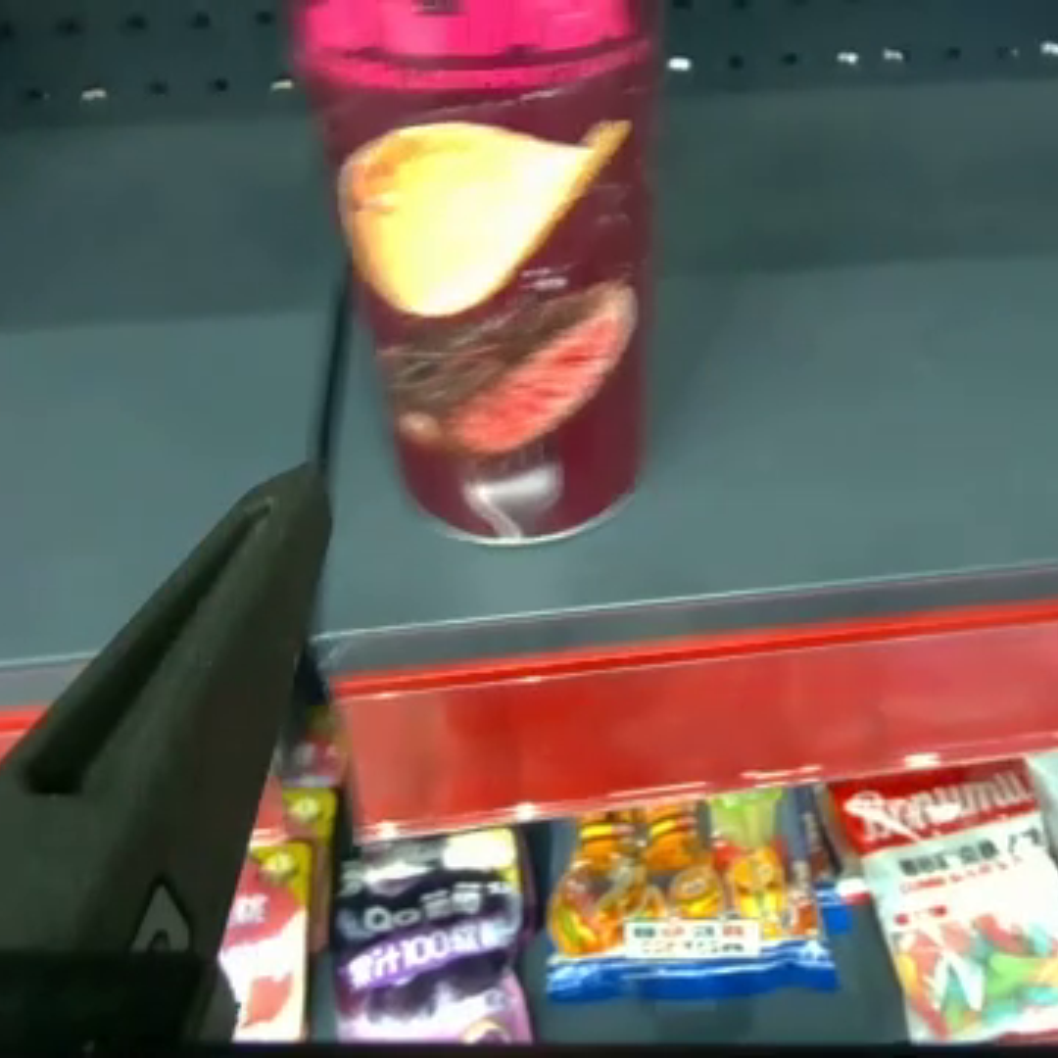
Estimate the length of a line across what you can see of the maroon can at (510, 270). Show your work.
Physical span ≈ 5.8 cm
Edge pixels: (357, 270), (648, 270)
Apparent span = 648 - 357 = 291 px
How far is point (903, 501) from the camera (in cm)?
24.4
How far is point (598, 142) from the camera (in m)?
0.172
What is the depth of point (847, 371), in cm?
28.4
